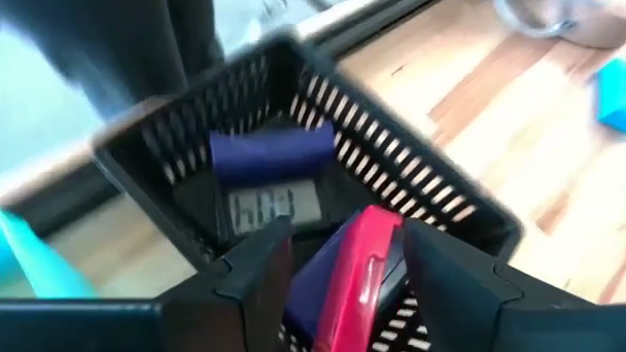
What depth does the camera see the purple block at (272, 153) at?
(A) 118mm
(B) 168mm
(C) 58mm
(D) 83mm
(B) 168mm
what's the real distance the purple block at (272, 153) to the spot at (461, 221)
(A) 172mm
(B) 101mm
(B) 101mm
Work out whether the spot at (565, 129) or the spot at (461, 221) is the more distant one.
(A) the spot at (461, 221)
(B) the spot at (565, 129)
(B) the spot at (565, 129)
distance from camera to the spot at (621, 196)?
(A) 1126mm
(B) 665mm
(C) 392mm
(D) 232mm
(D) 232mm
